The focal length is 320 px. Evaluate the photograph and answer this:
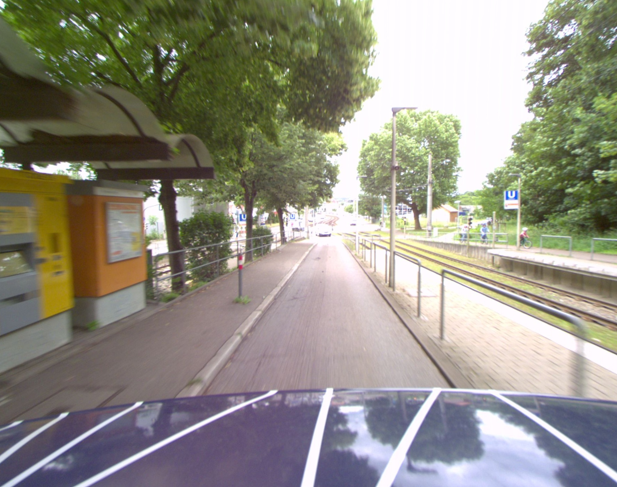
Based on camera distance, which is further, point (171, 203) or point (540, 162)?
point (540, 162)

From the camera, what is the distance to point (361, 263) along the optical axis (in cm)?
1434

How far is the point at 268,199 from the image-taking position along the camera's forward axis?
21.7m

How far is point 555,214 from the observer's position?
857 inches

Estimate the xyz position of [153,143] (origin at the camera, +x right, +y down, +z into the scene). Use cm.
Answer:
(-179, -117, 381)

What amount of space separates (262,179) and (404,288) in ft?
27.0

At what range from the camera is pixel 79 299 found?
14.4 feet

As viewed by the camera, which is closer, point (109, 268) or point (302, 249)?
point (109, 268)

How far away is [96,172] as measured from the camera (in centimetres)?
382

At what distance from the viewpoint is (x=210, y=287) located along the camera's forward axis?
9161 millimetres

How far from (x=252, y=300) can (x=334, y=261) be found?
9132 mm

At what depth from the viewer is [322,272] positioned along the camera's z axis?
11.3 meters

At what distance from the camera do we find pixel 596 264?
41.7ft

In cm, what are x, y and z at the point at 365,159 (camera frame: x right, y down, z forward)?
(1029, -1497, 5520)

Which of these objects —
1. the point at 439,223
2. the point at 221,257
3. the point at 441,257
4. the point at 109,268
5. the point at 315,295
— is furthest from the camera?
the point at 439,223

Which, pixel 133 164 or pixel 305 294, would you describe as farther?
pixel 305 294

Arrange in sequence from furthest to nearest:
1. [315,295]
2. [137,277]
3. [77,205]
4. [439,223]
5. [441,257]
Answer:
[439,223]
[441,257]
[315,295]
[137,277]
[77,205]

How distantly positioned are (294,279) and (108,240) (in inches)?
244

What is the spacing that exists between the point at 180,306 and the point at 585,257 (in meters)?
18.5

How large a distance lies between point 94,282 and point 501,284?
587 inches

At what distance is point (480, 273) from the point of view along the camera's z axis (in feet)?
56.7

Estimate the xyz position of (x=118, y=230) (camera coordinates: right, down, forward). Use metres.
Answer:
(-2.72, -0.20, 4.81)

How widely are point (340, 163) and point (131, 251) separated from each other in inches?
819
